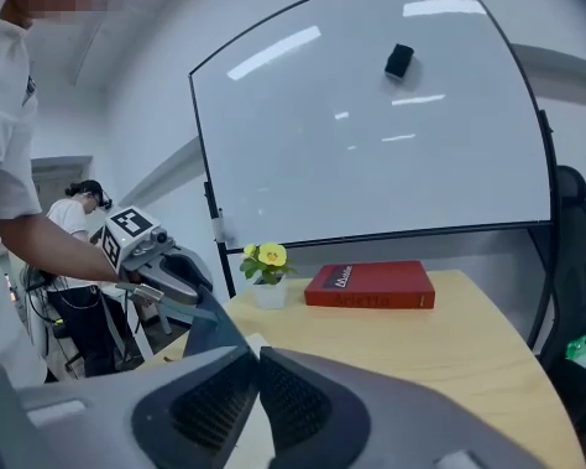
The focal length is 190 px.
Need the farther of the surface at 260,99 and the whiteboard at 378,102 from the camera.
The surface at 260,99

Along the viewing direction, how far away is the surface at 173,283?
About 21.8 cm

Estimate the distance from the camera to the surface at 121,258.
About 19.3 cm

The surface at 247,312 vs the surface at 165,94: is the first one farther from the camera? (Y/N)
N

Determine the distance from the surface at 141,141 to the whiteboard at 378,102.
About 166.3 cm

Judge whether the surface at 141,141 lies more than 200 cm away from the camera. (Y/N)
N

